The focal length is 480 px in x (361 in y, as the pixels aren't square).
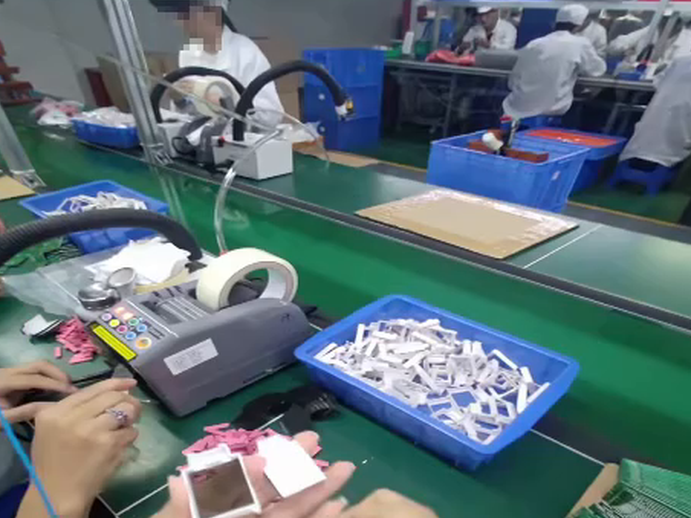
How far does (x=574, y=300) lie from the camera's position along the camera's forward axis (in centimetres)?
72.9

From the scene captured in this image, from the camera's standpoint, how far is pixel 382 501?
309mm

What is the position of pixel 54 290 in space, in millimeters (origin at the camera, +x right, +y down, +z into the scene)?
(-433, 65, 716)

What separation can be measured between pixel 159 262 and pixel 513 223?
70.4 cm

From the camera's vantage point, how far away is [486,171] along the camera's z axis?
7.060ft

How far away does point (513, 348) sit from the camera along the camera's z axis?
1.695 ft

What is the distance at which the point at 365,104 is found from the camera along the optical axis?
433.6 centimetres

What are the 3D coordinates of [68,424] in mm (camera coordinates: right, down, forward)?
(-217, 168, 341)

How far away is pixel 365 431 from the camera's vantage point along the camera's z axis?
45.8cm

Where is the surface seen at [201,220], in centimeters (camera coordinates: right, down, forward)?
(-47.5, -15.7, 166.2)

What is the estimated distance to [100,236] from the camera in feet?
2.809

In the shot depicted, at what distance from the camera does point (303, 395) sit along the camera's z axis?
49.9 centimetres

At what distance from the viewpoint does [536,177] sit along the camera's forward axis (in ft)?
6.608
